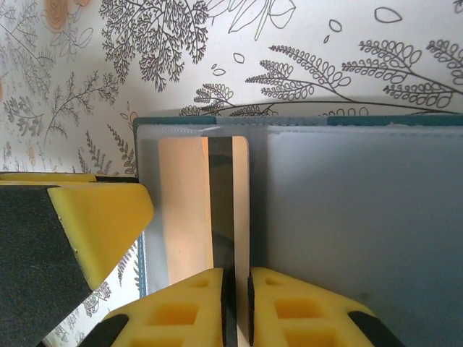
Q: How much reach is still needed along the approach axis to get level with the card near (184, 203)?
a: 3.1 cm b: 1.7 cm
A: a
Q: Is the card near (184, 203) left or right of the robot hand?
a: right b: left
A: b
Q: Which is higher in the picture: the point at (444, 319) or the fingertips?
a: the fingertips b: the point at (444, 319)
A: a
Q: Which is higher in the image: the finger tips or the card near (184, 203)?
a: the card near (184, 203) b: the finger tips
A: a
